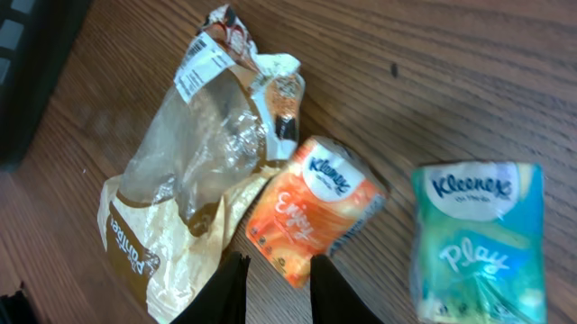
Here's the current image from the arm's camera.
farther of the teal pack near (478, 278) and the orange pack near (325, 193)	the orange pack
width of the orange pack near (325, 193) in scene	5.1 cm
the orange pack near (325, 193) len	7.7 cm
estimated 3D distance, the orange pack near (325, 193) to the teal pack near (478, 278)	7.6 cm
